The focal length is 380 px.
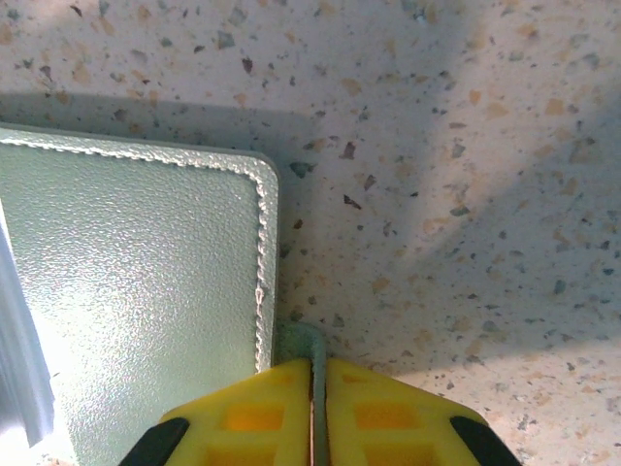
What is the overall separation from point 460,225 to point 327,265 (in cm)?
2.8

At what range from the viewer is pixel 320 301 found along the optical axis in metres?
0.09

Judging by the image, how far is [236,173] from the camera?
73mm

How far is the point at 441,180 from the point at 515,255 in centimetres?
2.2

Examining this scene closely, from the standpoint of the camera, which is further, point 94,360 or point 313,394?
point 94,360

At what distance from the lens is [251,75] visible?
2.73 inches

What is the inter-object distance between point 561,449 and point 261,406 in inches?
3.03

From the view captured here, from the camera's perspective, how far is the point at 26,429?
0.347 feet

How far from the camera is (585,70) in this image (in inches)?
2.41

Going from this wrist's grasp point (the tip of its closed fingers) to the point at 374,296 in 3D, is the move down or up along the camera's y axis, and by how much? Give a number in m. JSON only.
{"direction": "up", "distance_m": 0.022}

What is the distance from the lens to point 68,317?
92 millimetres

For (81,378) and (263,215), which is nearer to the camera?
(263,215)

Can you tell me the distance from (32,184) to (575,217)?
10.8cm

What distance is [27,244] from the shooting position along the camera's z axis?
0.277 feet

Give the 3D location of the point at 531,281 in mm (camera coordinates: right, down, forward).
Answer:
(45, 9, 77)

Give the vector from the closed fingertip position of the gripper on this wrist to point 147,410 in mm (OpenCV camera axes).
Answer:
(-46, 12, 9)

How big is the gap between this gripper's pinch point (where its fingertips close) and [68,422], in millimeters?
75

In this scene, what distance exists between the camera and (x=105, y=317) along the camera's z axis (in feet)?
0.30

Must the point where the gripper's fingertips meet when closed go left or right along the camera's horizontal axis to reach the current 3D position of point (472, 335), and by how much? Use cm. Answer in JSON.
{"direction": "right", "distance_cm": 3.4}

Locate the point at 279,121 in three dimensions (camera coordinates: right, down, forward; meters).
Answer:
(-0.006, -0.022, 0.072)

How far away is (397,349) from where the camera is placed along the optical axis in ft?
0.29

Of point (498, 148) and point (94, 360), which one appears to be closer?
point (498, 148)

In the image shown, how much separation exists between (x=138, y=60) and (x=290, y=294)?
0.185ft

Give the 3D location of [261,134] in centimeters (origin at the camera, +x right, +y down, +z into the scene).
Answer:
(-1.0, -2.0, 7.3)
